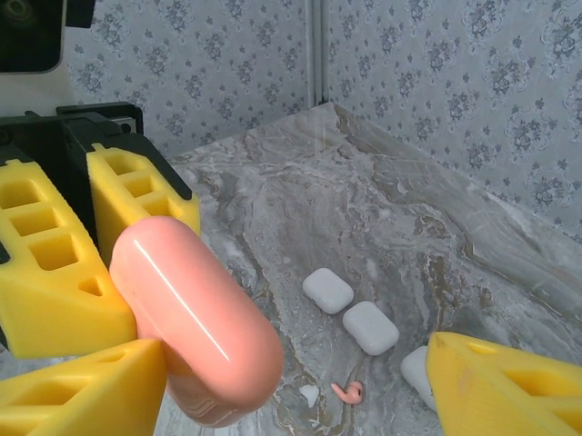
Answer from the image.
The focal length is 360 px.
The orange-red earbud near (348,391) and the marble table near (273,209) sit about 29.9 cm from each other.
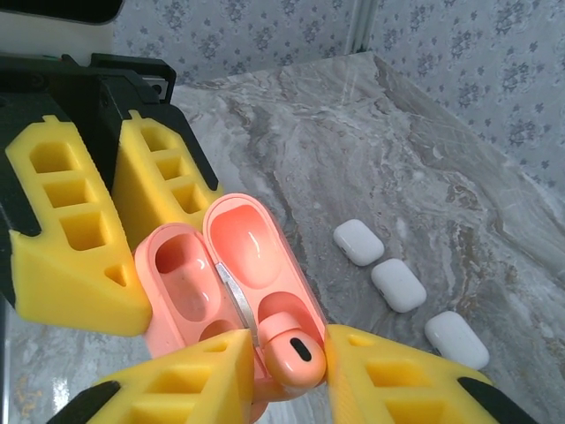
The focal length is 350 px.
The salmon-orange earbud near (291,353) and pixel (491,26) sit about 64.5 cm from each other.
